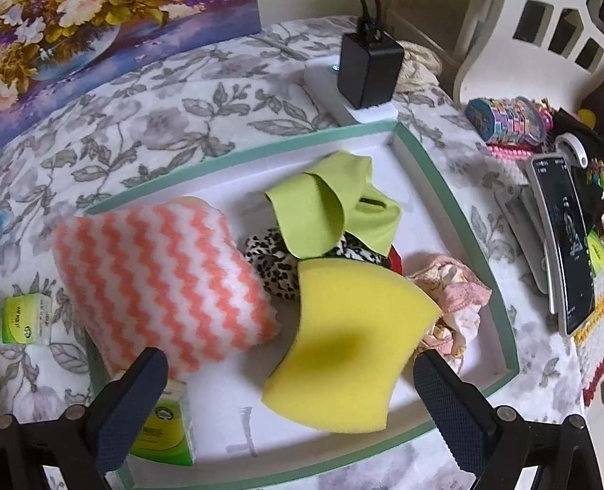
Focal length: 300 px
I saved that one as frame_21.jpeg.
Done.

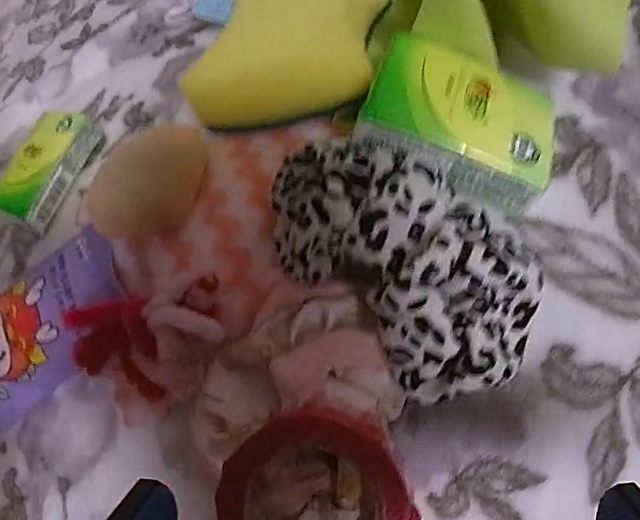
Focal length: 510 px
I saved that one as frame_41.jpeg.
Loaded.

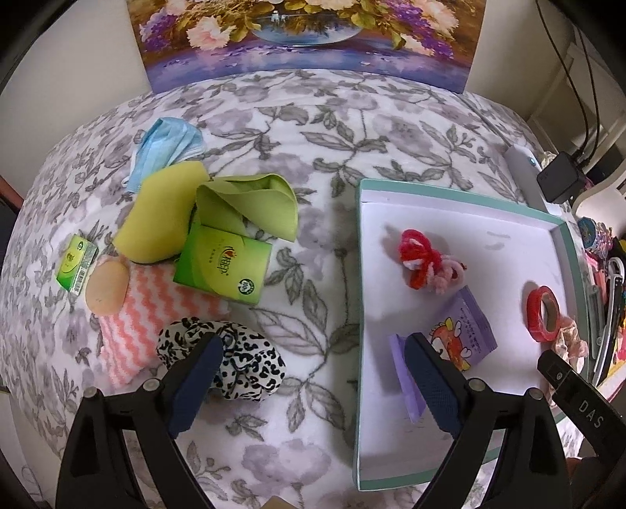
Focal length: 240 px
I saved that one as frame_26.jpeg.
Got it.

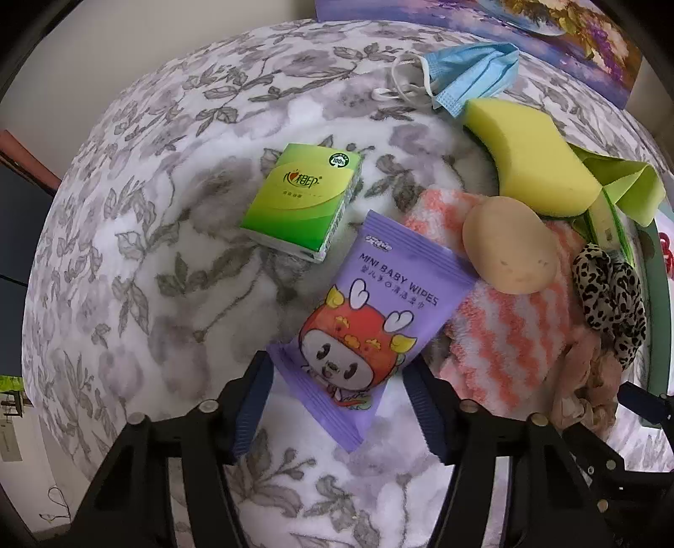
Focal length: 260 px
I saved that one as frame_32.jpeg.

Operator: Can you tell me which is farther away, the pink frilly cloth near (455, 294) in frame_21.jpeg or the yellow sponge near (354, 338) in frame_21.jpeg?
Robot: The pink frilly cloth
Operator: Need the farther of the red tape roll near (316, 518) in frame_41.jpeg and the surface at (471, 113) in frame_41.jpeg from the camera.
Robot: The surface at (471, 113) in frame_41.jpeg
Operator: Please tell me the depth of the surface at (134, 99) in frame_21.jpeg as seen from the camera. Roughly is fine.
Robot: About 293 millimeters
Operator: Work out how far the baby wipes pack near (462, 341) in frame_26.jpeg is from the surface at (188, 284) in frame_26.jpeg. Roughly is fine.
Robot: About 194 millimeters
